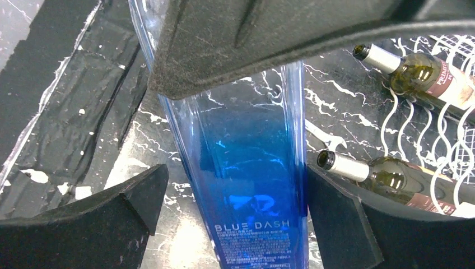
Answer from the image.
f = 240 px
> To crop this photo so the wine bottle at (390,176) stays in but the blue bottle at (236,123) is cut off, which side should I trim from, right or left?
left
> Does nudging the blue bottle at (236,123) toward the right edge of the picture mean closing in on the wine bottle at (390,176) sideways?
yes
